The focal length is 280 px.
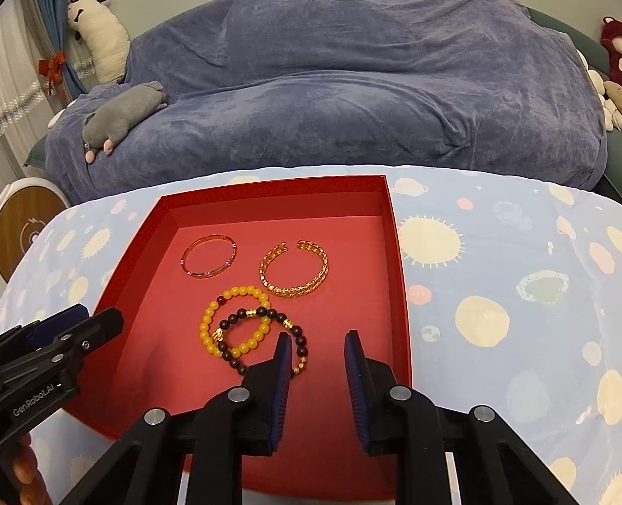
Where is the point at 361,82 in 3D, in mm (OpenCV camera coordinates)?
(151, -529, 736)

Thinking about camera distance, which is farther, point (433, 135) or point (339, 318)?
point (433, 135)

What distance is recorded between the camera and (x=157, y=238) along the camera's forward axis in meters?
0.272

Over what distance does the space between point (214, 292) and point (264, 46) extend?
111.1 centimetres

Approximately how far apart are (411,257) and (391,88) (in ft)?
2.221

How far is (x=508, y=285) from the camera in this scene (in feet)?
0.650

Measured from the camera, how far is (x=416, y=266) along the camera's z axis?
0.227 m

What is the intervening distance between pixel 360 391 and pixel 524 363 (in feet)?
0.534

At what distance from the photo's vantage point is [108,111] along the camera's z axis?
2.584 feet

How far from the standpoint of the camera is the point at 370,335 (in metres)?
0.190

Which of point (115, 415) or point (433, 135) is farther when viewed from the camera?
point (433, 135)

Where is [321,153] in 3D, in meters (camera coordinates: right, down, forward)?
(0.027, -0.273, 0.735)

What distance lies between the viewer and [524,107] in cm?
58.9

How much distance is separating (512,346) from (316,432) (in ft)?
0.515

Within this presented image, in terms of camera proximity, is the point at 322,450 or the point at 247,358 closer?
the point at 322,450

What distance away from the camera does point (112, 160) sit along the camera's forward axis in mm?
817

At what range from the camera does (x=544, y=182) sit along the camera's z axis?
0.287 metres

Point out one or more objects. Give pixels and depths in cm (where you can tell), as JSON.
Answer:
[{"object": "grey plush animal", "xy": [121, 115], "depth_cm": 81.7}, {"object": "yellow bead bracelet", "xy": [235, 320]}, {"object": "blue-grey throw", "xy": [339, 70], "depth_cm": 88.2}, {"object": "dark bead bracelet", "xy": [267, 335]}]
